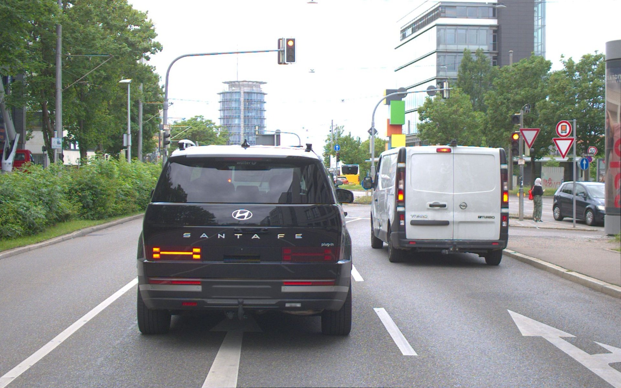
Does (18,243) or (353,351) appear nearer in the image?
(353,351)

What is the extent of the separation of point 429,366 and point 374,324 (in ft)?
7.53

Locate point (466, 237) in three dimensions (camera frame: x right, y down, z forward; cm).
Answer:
(247, 73, 1733)

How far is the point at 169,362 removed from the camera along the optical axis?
871cm

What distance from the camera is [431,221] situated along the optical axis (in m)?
17.3

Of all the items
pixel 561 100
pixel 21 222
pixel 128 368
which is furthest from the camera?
pixel 561 100

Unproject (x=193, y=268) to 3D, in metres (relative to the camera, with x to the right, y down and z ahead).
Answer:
(-0.90, 0.61, 8.70)

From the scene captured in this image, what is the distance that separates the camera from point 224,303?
876 centimetres

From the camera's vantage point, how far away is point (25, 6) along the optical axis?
1558 inches

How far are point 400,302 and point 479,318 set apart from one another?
1.46 metres

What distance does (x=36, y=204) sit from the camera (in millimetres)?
23136

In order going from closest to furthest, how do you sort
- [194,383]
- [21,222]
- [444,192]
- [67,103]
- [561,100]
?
[194,383] < [444,192] < [21,222] < [67,103] < [561,100]

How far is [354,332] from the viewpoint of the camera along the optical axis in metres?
9.43

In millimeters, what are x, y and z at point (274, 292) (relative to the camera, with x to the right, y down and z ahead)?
(-276, 815, 8869)

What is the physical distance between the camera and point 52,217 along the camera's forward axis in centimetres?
2390

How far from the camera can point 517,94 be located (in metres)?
79.3

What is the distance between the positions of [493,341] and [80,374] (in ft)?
12.6

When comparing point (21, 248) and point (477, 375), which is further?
point (21, 248)

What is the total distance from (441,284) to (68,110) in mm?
42037

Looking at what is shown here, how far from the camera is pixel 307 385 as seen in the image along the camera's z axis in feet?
25.8

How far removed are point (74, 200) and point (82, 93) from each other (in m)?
30.3

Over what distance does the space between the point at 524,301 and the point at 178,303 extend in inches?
223
